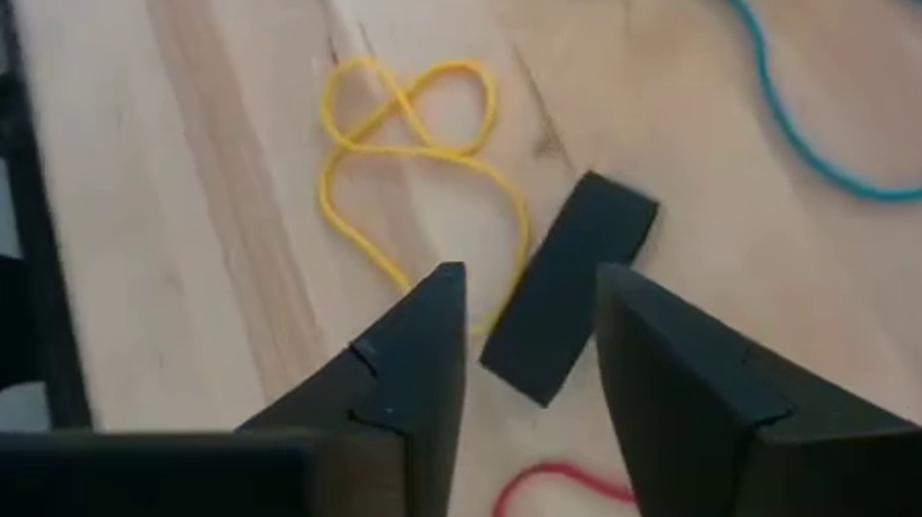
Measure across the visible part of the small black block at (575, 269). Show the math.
True span ≈ 5.4 cm
Edges: (511, 383), (624, 186)
Apparent span = √((624 - 511)² + (383 - 186)²) = 227 px
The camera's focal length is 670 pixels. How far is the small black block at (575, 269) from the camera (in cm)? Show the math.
Depth = focal length × true span / apparent span = 670 × 5.4 / 227 = 15.9 cm
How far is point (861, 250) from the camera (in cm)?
14.6
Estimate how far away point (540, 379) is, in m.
0.154
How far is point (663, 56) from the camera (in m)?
0.171
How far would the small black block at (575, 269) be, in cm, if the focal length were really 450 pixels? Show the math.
Depth = focal length × true span / apparent span = 450 × 5.4 / 227 = 10.7 cm
